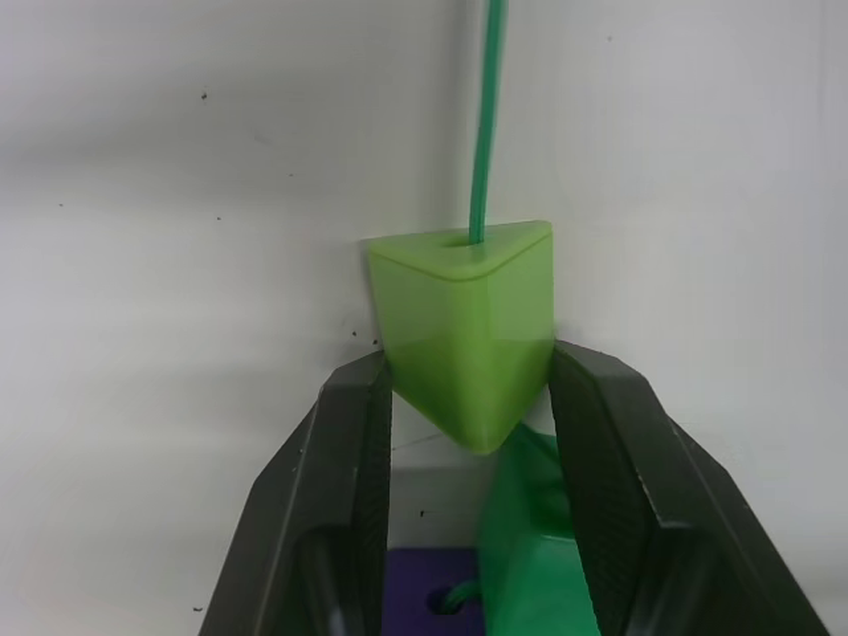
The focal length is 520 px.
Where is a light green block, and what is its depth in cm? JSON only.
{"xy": [464, 310], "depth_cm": 7.4}
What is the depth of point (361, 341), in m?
0.103
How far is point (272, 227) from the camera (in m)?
0.096
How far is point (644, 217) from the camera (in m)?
0.095
